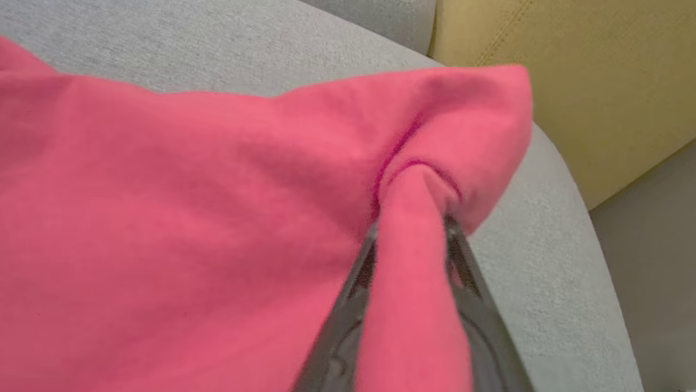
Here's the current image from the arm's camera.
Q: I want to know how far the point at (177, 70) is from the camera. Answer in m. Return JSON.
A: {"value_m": 0.214}
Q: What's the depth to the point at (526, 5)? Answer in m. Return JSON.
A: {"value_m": 0.385}
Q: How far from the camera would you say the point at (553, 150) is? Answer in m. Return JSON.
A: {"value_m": 0.348}
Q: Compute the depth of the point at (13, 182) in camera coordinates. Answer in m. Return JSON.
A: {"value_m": 0.117}
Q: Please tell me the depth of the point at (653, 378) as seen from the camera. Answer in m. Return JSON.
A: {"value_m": 0.580}
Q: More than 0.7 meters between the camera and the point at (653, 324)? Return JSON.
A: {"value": false}
